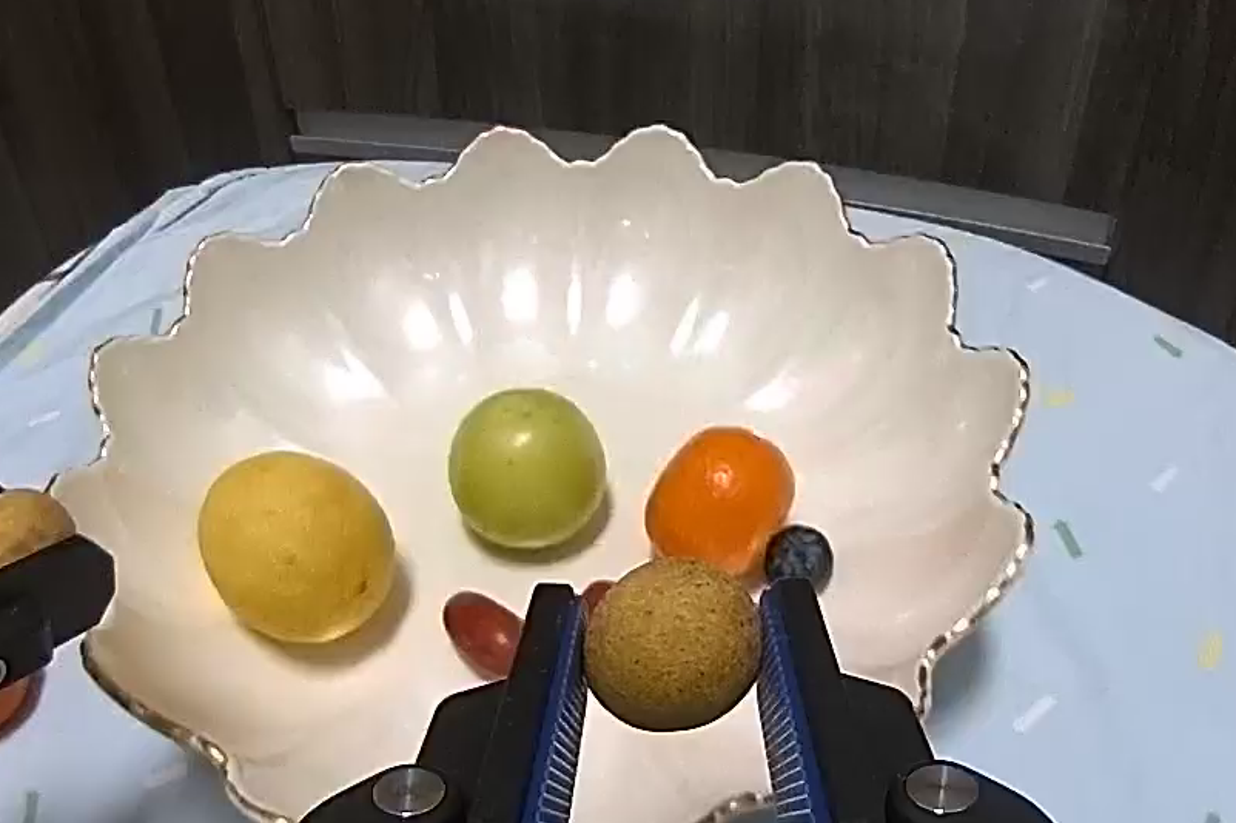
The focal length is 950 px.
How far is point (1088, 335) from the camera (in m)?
0.367
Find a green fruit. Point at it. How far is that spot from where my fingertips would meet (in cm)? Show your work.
Where the fingertips would meet: at (677, 620), depth ≈ 12.9 cm
Green fruit: at (521, 456), depth ≈ 27.0 cm
Forward = object depth − fingertip depth = 27.0 − 12.9 = 14.1 cm
Right of the fingertips ≈ -4.3 cm
Down from the fingertips ≈ -0.8 cm
Straight-line distance = √(forward² + right² + down²) = √(14.1² + (-4.3)² + (-0.8)²) = 14.8 cm
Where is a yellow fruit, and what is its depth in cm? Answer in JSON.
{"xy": [299, 554], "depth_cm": 23.1}
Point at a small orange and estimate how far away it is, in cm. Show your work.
Position in the image: (718, 498)
Edge pixels: (665, 465), (770, 535)
Size in pixels = √((770 − 665)² + (535 − 465)²) = 126 px
Real size ≈ 3.5 cm
Distance = focal length × real size ÷ size in pixels = 950 × 3.5 ÷ 126 = 26.4 cm
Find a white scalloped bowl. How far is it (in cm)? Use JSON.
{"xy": [634, 282], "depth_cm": 35.9}
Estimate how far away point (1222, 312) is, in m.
0.555
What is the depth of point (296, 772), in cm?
20.3
